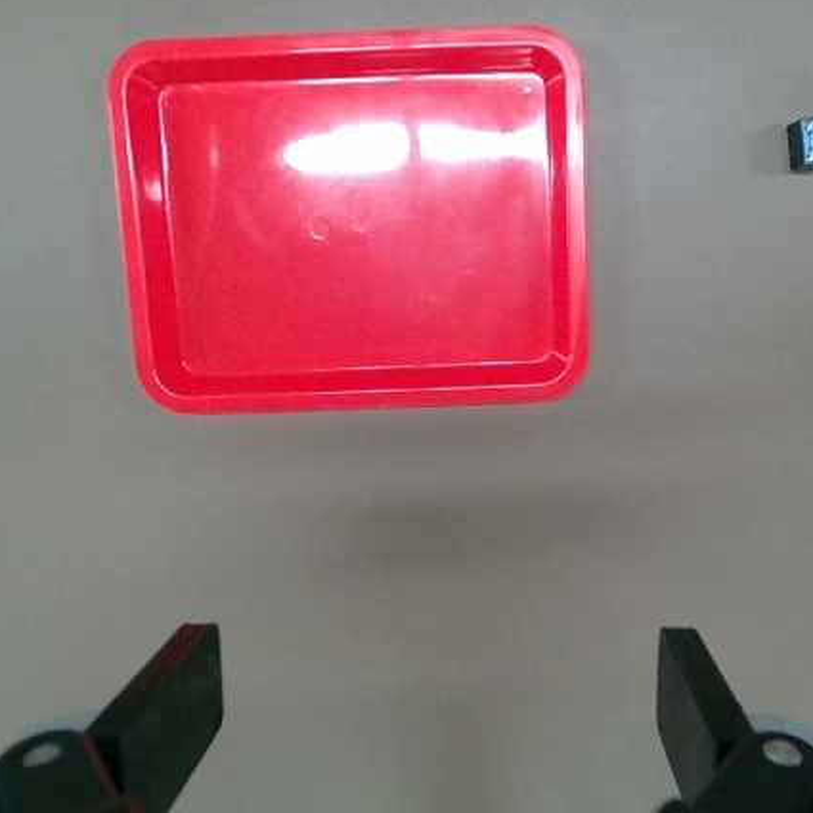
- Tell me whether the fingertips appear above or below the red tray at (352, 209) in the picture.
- below
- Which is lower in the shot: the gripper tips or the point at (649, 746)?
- the point at (649, 746)
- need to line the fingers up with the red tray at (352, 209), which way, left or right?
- left
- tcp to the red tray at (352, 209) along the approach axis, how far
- 40.2 cm
